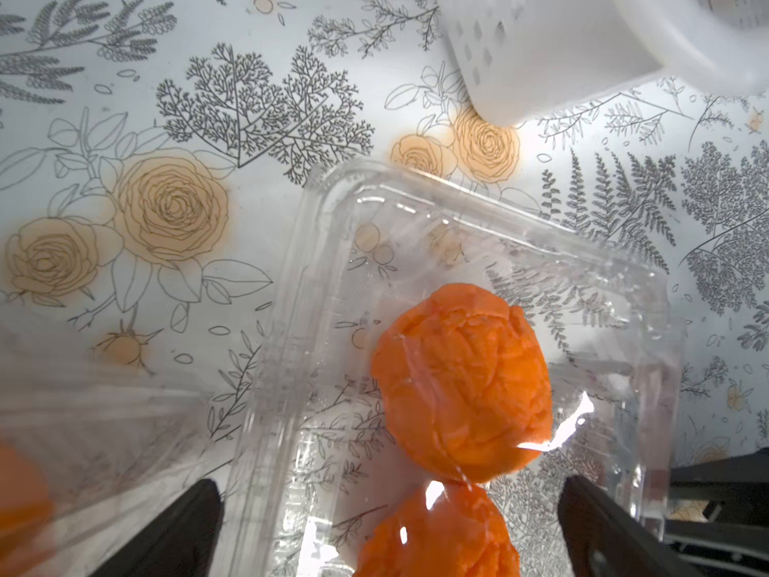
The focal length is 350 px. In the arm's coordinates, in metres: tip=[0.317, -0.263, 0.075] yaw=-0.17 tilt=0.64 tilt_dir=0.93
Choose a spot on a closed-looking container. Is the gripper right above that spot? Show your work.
Closed-looking container: pixel (422, 227)
Spot straight below the gripper: (343, 433)
Gap right in the image ≈ 0.037 m
Gap up in the image ≈ 0.086 m
Image right, in the arm's axes = (cos(yaw), sin(yaw)) = (cos(-0.17), sin(-0.17)) = (0.986, -0.169)
Image up, in the arm's axes = (-sin(yaw), cos(yaw)) = (0.169, 0.986)
Move = gap right * image right + gap up * image up = 0.037 * (0.986, -0.169) + 0.086 * (0.169, 0.986) = (0.051, 0.079) m
Target = tip + move = (0.317, -0.263) + (0.051, 0.079) = (0.368, -0.184) m
Distance to move = sqrt(0.051^2 + 0.079^2) = 0.094 m
Lined up (within 0.02 m)? 0.094 >= 0.02, so no
